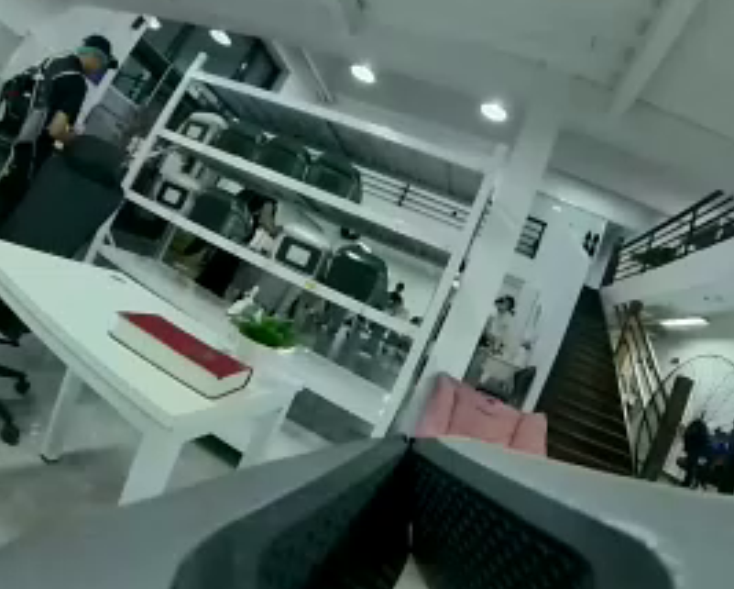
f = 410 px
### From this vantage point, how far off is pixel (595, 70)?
208.6 centimeters

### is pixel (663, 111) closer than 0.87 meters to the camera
No

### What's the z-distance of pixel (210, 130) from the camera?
232.6 centimeters

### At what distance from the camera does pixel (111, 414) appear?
187.9 centimeters

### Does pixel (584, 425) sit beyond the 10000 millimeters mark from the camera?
No

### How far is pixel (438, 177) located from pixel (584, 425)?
359.7 centimeters

